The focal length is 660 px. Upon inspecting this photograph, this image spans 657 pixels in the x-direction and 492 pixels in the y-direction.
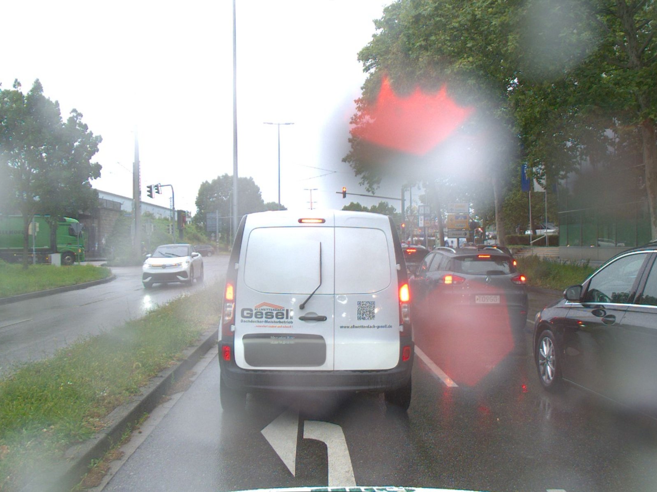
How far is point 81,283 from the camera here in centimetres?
2773

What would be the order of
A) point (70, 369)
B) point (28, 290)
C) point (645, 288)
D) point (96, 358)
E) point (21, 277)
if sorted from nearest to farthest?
point (645, 288) < point (70, 369) < point (96, 358) < point (28, 290) < point (21, 277)

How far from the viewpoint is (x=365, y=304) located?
560 centimetres

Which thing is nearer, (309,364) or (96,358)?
(309,364)

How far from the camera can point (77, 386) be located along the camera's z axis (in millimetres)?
5817

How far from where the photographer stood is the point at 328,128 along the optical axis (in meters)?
5.60

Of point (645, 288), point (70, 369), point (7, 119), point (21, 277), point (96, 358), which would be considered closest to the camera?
point (645, 288)

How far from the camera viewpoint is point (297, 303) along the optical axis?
219 inches

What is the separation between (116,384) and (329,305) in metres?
2.17

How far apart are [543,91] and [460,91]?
5960 millimetres

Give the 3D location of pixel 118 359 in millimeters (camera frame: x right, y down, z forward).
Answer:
(-2217, 1142, 6987)

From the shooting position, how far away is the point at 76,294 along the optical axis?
22962 mm

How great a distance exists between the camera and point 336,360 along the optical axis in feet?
18.2

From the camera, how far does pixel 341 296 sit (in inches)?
219

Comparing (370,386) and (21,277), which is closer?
(370,386)

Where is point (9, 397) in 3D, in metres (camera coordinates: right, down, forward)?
(-2.61, 1.18, 5.43)

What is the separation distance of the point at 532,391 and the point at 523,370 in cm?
40

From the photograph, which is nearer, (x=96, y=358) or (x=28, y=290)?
(x=96, y=358)

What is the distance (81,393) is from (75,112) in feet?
94.8

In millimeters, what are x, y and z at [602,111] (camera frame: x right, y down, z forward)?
(7378, -3457, 17828)

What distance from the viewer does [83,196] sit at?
31.1 metres

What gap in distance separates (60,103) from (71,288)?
12.0 metres

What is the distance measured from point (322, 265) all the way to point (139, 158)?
1959 inches
